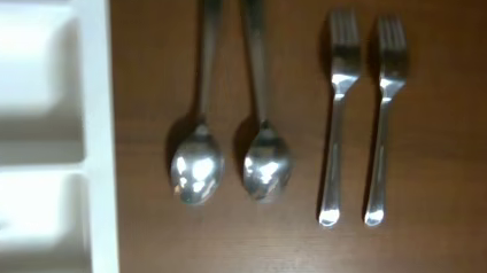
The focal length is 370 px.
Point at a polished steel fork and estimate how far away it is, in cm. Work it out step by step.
Position in the image: (392, 40)
Opposite edges: (381, 222), (394, 16)
Apparent size = sqrt((394 - 381)^2 + (222 - 16)^2) = 206 px
Actual size ≈ 18.7 cm
Depth = focal length * actual size / apparent size = 370 * 18.7 / 206 = 33.6 cm
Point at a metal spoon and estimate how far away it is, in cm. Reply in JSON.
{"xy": [267, 162], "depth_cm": 30.8}
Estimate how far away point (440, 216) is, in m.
0.372
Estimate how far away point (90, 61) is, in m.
0.234
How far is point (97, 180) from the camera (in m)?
0.247
